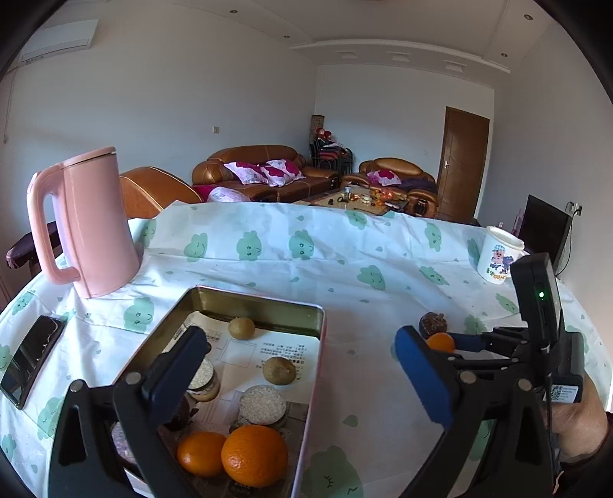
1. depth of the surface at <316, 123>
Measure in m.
I'd say 4.219 metres.
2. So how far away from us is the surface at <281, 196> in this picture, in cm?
242.8 centimetres.
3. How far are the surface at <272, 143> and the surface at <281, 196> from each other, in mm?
About 1599 millimetres.
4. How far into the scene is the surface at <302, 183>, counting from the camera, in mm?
About 2910 millimetres from the camera.
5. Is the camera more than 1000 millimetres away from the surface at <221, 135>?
yes
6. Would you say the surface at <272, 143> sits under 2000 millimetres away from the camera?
no
